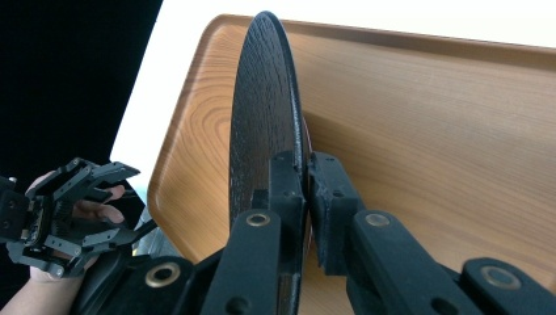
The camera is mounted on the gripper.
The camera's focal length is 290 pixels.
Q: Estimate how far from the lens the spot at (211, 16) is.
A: Looks like 37.5 centimeters.
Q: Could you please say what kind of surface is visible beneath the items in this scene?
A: There is a brown wood-grain tray with a raised rim, resting on a bright white surface.
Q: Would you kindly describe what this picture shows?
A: A black gripper holds a dark, rounded flat object on its edge over a brown wood-grain tray, while a hand with a black mechanical device is visible at the left.
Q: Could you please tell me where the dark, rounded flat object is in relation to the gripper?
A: The dark, rounded flat object is held upright between the jaws of the gripper.
